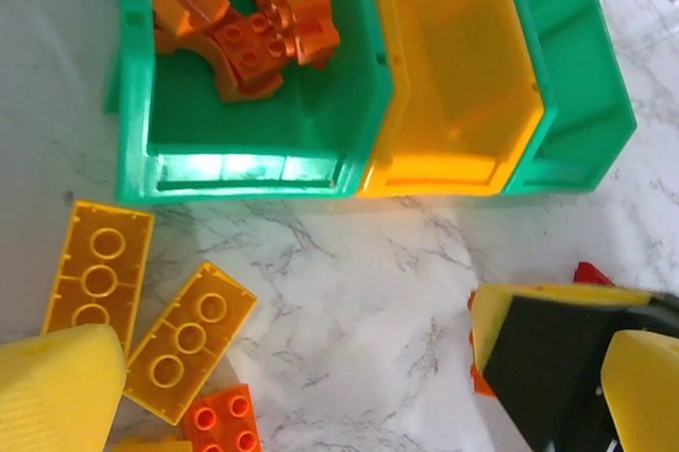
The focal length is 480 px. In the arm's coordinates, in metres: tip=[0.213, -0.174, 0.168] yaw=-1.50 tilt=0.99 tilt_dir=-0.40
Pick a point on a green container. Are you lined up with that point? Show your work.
Green container: pixel (586, 125)
Spot straight below the gripper: (177, 355)
Gap right in the picture ~ 0.295 m
Gap up in the picture ~ 0.189 m
Picture right, in the arm's axes = (cos(yaw), sin(yaw)) = (cos(-1.50), sin(-1.50)) = (0.071, -0.997)
Picture up, in the arm's axes = (-sin(yaw), cos(yaw)) = (0.997, 0.071)
Move = gap right * picture right + gap up * picture up = 0.295 * (0.071, -0.997) + 0.189 * (0.997, 0.071) = (0.209, -0.281) m
Goal = tip + move = (0.213, -0.174) + (0.209, -0.281) = (0.422, -0.455) m
Distance to move = sqrt(0.209**2 + (-0.281)**2) = 0.350 m
Lined up (within 0.02 m)? 0.350 >= 0.02, so no
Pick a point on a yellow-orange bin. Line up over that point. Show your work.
Yellow-orange bin: pixel (466, 109)
Spot straight below the gripper: (177, 355)
Gap right in the picture ~ 0.176 m
Gap up in the picture ~ 0.173 m
Picture right, in the arm's axes = (cos(yaw), sin(yaw)) = (cos(-1.50), sin(-1.50)) = (0.071, -0.997)
Picture up, in the arm's axes = (-sin(yaw), cos(yaw)) = (0.997, 0.071)
Move = gap right * picture right + gap up * picture up = 0.176 * (0.071, -0.997) + 0.173 * (0.997, 0.071) = (0.185, -0.163) m
Goal = tip + move = (0.213, -0.174) + (0.185, -0.163) = (0.398, -0.337) m
Distance to move = sqrt(0.185**2 + (-0.163)**2) = 0.247 m
Lined up before the move (within 0.02 m)? 0.247 >= 0.02, so no
